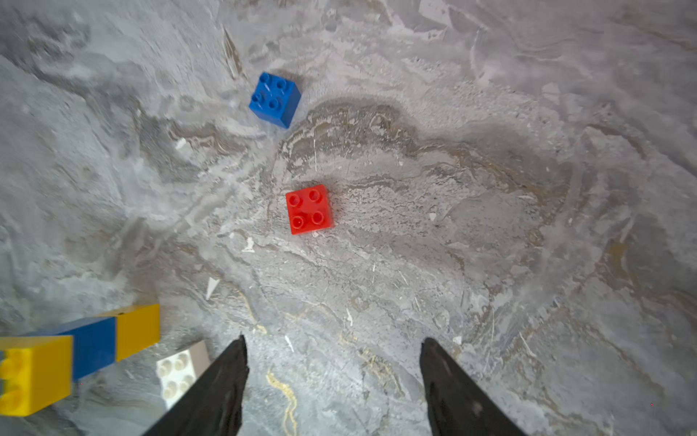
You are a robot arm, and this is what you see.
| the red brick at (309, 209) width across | 3 centimeters |
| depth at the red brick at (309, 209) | 19 centimeters |
